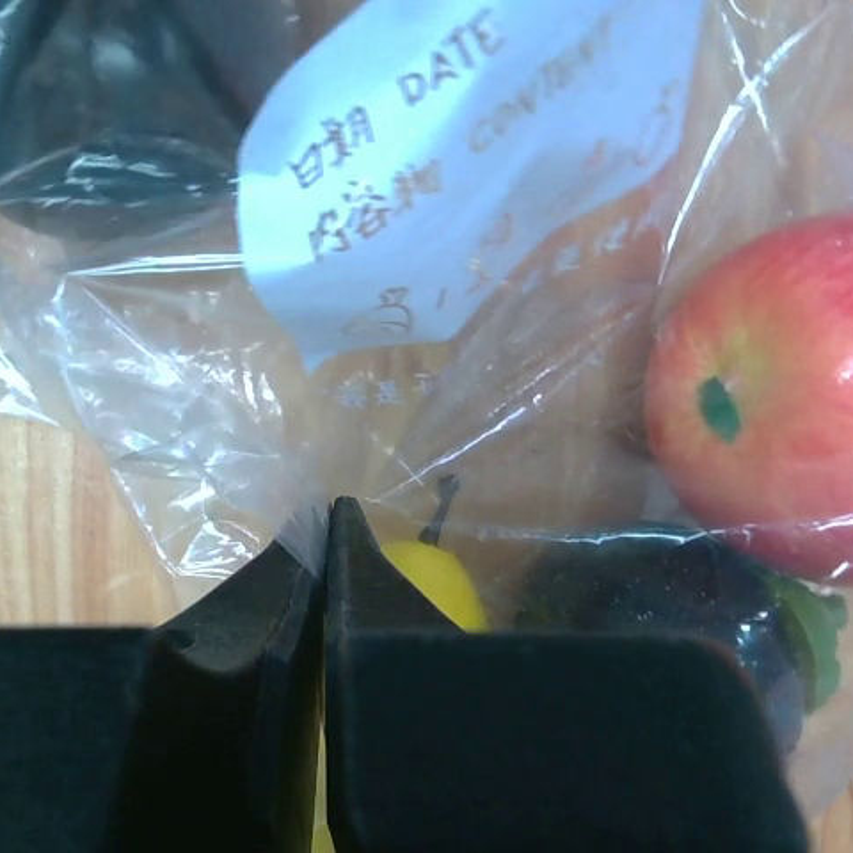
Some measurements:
How far must the end effector move forward until its tips are level with the white label located at column 455, row 143 (mm)?
=> 6
gripper has to go right for the white label located at column 455, row 143? Yes or no?
=> yes
